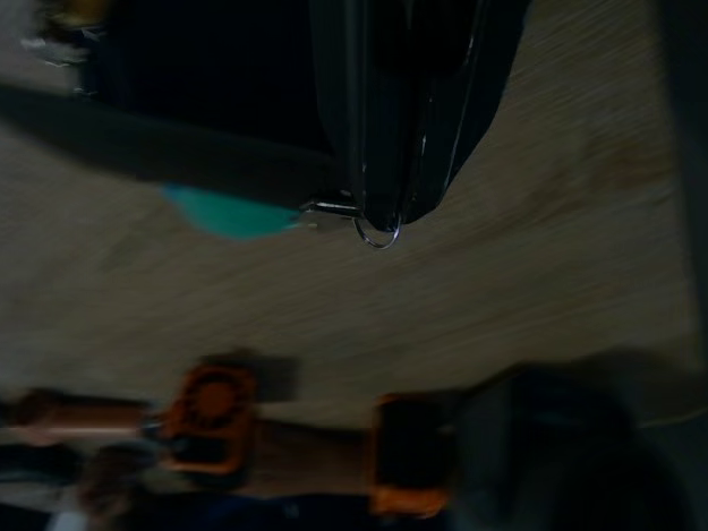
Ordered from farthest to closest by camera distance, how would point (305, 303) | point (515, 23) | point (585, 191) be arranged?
point (305, 303) → point (585, 191) → point (515, 23)

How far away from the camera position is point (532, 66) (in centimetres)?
16.8

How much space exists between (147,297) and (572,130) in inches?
11.03

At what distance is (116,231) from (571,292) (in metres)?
0.280

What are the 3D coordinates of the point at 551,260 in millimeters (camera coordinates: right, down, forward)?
(114, -3, 257)

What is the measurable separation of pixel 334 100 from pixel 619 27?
0.140 m

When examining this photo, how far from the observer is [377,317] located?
318 millimetres

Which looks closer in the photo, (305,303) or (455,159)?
(455,159)

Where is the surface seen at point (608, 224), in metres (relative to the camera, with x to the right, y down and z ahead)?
(0.134, -0.021, 0.233)

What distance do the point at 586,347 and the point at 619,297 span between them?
0.065 meters

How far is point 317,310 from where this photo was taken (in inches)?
12.40

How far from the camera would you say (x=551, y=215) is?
0.229 m

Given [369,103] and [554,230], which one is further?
[554,230]

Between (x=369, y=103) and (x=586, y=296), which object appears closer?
(x=369, y=103)

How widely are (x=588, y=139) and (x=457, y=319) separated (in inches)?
6.07

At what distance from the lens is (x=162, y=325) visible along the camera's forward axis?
13.57 inches

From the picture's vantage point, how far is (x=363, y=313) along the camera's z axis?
314mm

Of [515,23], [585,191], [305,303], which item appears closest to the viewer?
[515,23]

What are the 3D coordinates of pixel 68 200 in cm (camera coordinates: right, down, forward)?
(-15.4, -3.5, 24.0)

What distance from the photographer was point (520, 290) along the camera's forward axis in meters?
0.282

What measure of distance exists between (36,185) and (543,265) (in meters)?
0.282

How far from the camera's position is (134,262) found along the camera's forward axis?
28.3 centimetres

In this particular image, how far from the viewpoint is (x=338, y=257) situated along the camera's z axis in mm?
267
